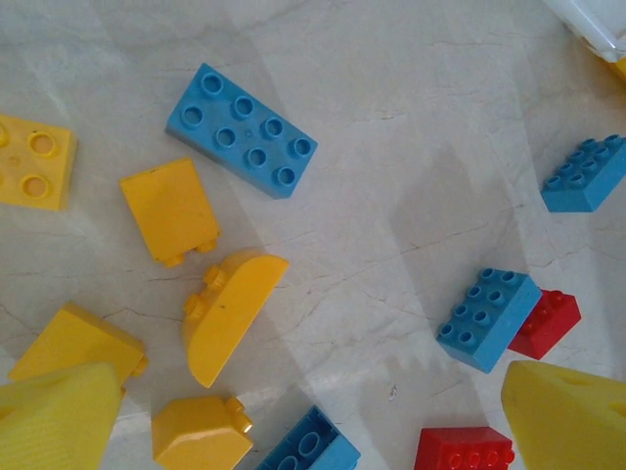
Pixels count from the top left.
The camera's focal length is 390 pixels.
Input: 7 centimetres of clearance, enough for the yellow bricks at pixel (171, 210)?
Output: Yep
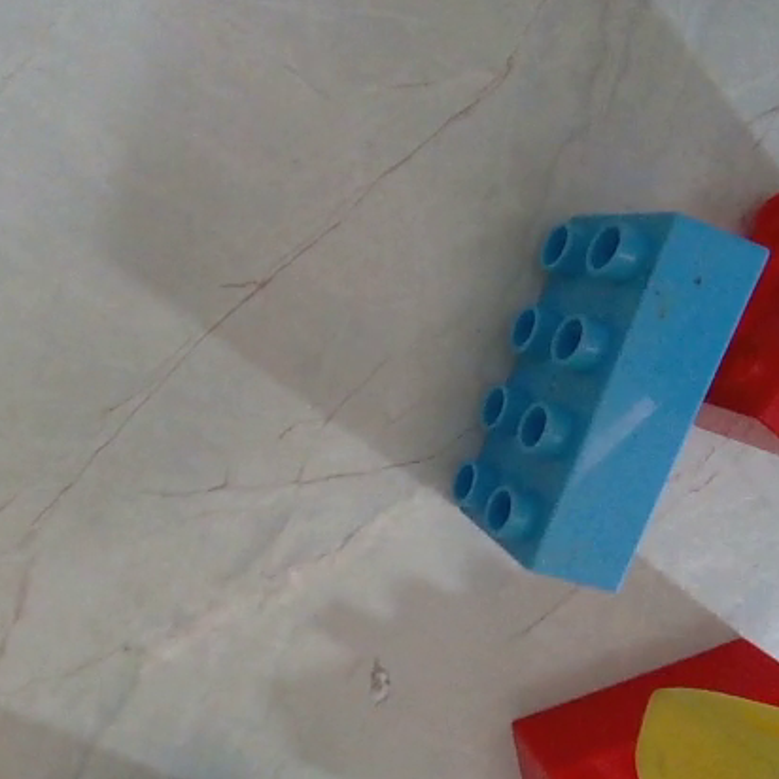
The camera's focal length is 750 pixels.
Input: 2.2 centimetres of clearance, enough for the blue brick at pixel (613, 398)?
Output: Nope
